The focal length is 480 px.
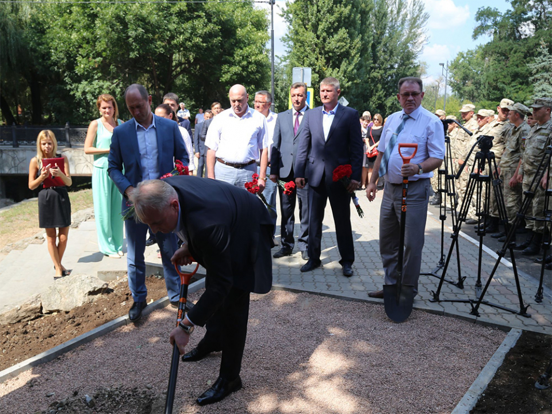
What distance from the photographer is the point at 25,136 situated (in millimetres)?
21594

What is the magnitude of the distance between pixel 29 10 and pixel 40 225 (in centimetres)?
2560

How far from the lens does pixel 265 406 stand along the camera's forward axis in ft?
11.3

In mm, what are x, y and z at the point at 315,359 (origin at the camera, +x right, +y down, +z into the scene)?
(344, 1310, 4137)

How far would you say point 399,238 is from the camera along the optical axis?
4.82 m

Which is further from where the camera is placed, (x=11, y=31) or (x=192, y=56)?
(x=192, y=56)

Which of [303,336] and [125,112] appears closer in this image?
[303,336]

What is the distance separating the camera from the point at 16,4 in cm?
2639

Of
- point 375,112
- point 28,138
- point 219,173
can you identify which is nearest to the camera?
point 219,173

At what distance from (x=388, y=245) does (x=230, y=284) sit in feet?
8.90

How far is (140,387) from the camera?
12.2 feet

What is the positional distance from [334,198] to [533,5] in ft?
154

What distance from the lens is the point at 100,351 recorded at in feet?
14.1

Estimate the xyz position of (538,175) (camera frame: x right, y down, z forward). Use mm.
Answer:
(2602, -311, 4762)

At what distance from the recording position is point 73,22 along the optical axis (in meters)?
27.4

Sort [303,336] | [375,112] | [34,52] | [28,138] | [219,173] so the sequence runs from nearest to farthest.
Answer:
[303,336], [219,173], [28,138], [34,52], [375,112]

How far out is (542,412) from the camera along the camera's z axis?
330 cm

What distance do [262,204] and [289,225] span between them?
12.5ft

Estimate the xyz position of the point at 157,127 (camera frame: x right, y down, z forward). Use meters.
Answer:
(-1.19, -0.80, 4.85)

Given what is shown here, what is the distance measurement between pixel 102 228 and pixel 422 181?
15.5 ft

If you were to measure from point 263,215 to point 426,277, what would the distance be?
3.62m

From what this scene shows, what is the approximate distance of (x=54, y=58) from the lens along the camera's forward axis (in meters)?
26.5
